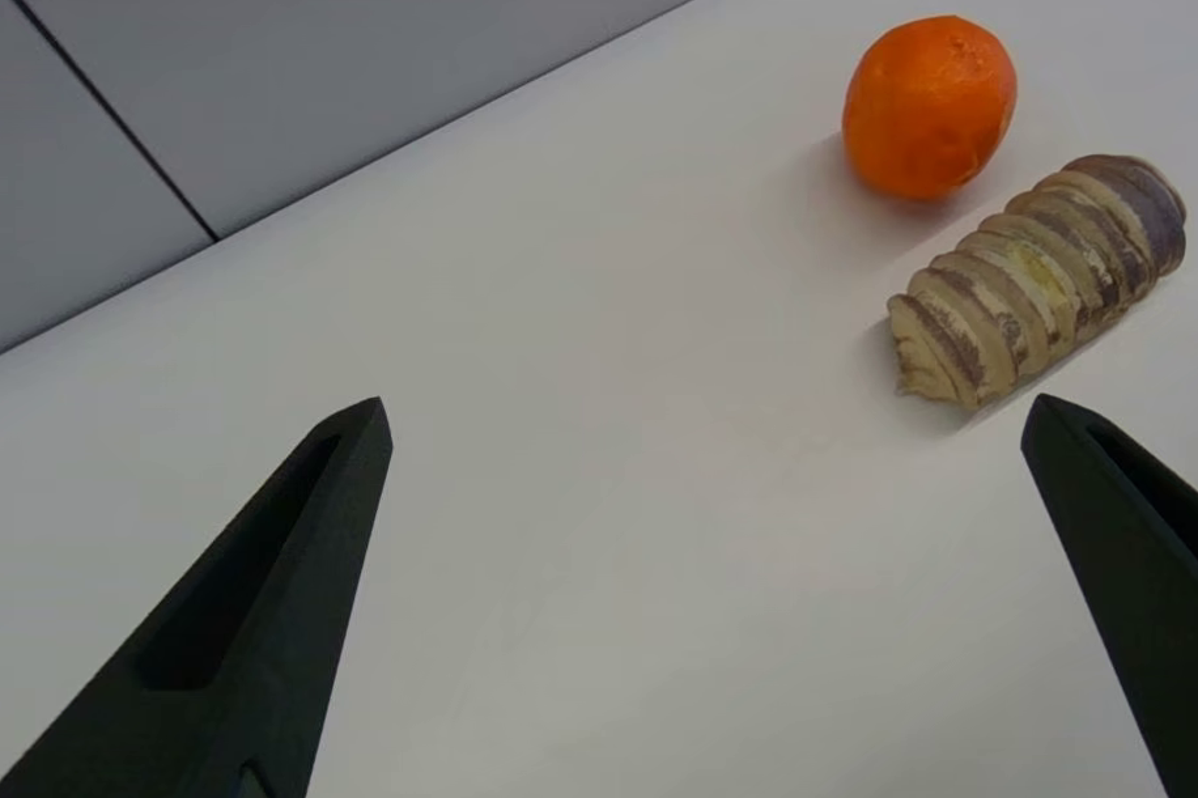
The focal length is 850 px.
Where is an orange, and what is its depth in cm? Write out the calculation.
Position in the image: (930, 96)
Edges: (856, 72), (998, 143)
Apparent size = √((998 − 856)² + (143 − 72)²) = 159 px
Physical size ≈ 7.1 cm
Depth = focal length × physical size ÷ apparent size = 850 × 7.1 ÷ 159 = 38.0 cm
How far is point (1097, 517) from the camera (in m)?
0.105
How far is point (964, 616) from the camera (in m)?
0.344
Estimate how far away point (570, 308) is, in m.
0.403
